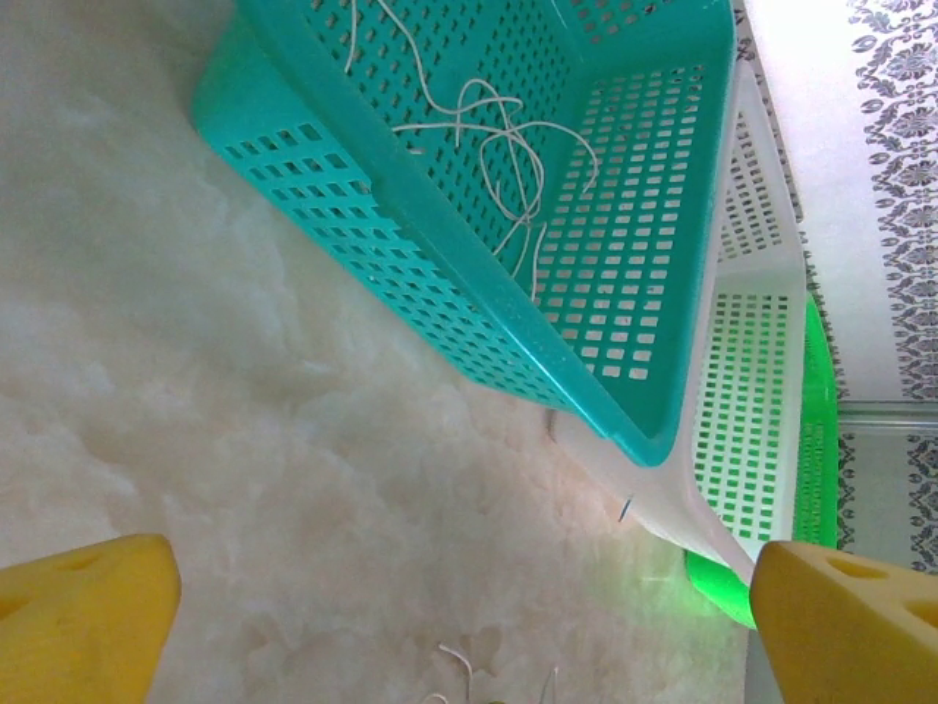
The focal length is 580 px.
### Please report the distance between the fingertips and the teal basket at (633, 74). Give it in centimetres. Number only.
41.6

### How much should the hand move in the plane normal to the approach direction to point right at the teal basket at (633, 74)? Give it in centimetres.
right by 12.2 and up by 7.4

